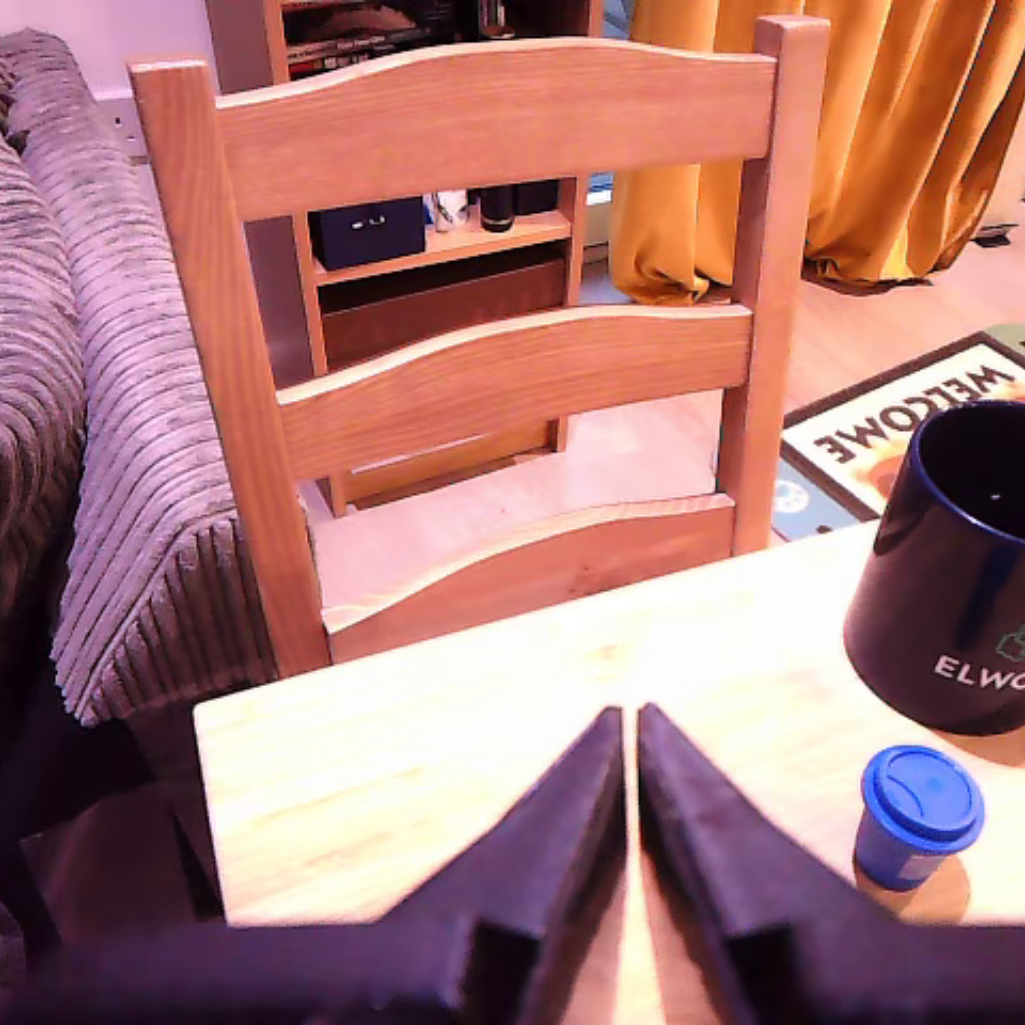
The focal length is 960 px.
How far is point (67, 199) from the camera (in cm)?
82.3
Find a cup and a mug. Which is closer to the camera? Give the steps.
Cup: pixel (921, 801), depth ≈ 28.5 cm
Mug: pixel (1002, 624), depth ≈ 32.9 cm
Compare the depths: 28.5 < 32.9
Closer: cup
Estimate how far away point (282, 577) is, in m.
0.482
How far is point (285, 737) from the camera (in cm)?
34.2
